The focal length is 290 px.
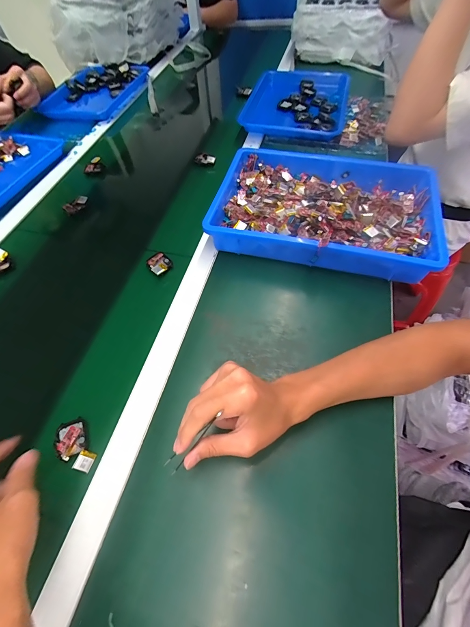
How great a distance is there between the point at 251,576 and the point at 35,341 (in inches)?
20.93

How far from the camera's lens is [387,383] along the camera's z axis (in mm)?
342

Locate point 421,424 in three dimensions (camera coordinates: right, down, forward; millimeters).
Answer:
(406, 241, 622)

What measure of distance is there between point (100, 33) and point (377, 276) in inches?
46.42

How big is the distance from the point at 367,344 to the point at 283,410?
0.150 m

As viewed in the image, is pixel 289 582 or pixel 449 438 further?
pixel 449 438

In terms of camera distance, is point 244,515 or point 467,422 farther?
point 467,422

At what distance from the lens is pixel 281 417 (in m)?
0.299

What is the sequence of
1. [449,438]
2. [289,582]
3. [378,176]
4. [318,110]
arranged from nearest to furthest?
[289,582] → [378,176] → [449,438] → [318,110]

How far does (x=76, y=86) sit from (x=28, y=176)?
428 mm

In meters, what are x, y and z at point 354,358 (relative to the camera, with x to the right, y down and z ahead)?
(0.147, 0.056, 0.353)

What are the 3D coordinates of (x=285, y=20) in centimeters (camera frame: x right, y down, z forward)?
(24.9, -145.5, 141.9)

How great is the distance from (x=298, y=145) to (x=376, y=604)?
2.614 feet

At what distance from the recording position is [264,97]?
0.788 metres

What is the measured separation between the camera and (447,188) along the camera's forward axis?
61.6cm

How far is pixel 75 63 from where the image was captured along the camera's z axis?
105.9 cm

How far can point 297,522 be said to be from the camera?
1.005 ft

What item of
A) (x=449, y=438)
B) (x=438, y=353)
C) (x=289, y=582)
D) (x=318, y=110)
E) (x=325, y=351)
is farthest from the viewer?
(x=318, y=110)

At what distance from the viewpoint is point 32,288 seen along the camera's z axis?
21.66 inches

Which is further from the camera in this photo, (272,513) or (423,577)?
(423,577)

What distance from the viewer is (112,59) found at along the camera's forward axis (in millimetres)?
991

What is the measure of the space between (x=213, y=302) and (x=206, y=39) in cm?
131.2

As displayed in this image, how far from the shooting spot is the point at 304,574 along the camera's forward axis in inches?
11.15
